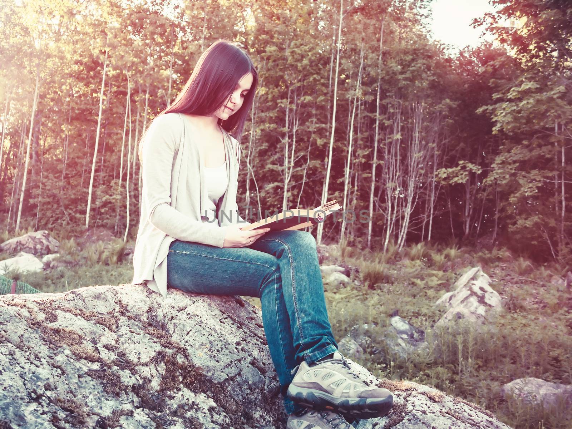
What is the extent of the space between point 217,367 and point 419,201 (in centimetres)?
1163

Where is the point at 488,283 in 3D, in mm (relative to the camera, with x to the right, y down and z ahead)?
(2867, 979, 5723)

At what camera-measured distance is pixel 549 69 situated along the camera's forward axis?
8.81 m

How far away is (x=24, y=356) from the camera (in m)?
1.27

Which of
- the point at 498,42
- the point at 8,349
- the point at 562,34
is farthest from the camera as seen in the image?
the point at 498,42

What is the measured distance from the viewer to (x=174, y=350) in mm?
1661

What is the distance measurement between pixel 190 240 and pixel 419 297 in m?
5.16

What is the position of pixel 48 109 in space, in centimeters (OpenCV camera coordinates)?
(-885, -392, 1504)

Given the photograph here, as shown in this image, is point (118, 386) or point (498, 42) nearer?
point (118, 386)

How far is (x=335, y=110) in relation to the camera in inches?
440

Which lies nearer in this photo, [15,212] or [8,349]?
[8,349]

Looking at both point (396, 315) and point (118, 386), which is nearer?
point (118, 386)

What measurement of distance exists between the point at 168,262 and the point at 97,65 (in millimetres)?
14833

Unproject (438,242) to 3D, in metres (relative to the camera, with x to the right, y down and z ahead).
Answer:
(4.51, 0.84, 11.98)

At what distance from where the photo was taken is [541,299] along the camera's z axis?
6.20m

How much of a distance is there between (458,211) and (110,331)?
12.7 meters

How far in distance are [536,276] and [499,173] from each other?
2.84 meters

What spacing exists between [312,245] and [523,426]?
2.06 meters

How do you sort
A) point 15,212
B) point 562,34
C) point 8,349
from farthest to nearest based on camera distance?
point 15,212, point 562,34, point 8,349

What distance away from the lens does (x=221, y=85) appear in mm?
2084

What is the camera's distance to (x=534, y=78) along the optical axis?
8.89 m

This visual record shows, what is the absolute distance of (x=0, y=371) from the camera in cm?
115

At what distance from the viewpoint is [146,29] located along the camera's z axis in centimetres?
1194
